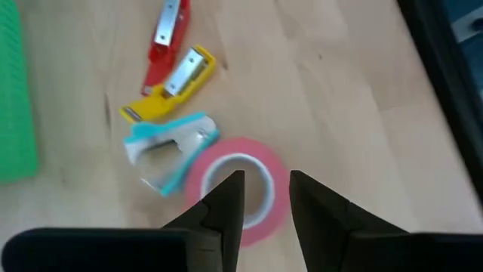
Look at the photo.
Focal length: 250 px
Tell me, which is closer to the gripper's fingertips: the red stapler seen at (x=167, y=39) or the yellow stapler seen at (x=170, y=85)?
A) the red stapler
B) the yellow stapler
B
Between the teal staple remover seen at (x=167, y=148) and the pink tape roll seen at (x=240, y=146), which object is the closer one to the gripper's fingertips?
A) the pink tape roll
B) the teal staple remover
A
